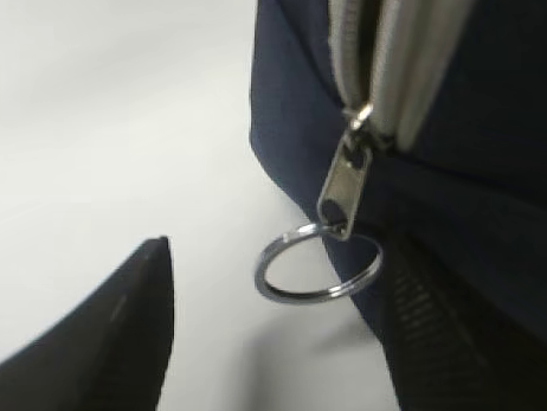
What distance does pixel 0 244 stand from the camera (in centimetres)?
21.2

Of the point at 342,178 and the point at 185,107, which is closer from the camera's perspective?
the point at 342,178

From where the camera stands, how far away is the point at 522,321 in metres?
0.113

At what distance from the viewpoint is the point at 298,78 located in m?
0.115

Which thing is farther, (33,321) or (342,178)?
(33,321)

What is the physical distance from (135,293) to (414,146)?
5.0 centimetres

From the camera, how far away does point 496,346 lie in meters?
0.080

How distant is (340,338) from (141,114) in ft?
0.437

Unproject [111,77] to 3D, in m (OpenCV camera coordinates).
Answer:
(-0.076, -0.060, 0.271)

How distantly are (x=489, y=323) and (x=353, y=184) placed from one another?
0.034 metres

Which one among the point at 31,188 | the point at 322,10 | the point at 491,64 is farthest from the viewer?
the point at 31,188

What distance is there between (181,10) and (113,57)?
0.050m

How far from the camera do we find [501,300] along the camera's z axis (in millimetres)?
113

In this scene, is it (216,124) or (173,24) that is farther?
(173,24)

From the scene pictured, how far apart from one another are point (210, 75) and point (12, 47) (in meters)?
0.106

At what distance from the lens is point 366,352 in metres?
0.176

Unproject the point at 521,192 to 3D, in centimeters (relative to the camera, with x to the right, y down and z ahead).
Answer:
(3.7, -0.2, 8.7)

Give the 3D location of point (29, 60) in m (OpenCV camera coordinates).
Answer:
(-0.120, -0.071, 0.284)

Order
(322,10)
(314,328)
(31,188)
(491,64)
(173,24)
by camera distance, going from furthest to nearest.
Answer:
(173,24) → (31,188) → (314,328) → (322,10) → (491,64)

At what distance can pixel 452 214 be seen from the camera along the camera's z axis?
98mm

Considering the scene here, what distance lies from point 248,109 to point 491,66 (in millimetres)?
191

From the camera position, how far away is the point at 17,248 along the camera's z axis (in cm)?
21.0

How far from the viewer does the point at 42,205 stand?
222mm
